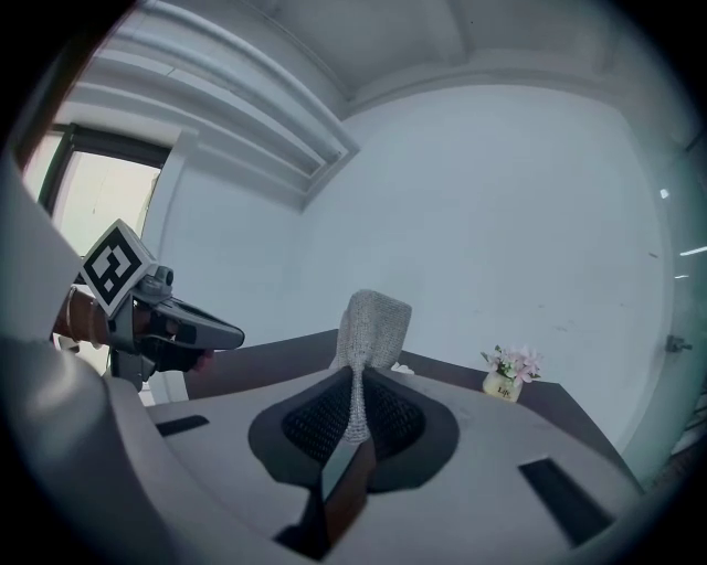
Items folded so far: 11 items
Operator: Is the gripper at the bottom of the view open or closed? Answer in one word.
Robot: Closed
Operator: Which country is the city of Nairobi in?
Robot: Kenya
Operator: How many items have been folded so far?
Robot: 11 items
Operator: How far into the scene is the point at x=331, y=144, counting from the camera, in millimetres? Leave out the unit.
Robot: 1100
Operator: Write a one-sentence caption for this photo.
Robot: A wide-angle wrist view shows a gripper holding up a piece of fabric in a plain white room.
Operator: I need to know if the point at x=323, y=202 is closer than 1700 millimeters to the camera. Write 1 for yes and 0 for no.
Robot: 1
Operator: Let me know the depth of the cloth at pixel x=370, y=323. Give it in millimetres. Leave out the unit.
Robot: 122
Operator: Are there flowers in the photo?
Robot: Yes, there are pink and white flowers in a small pot on the right.
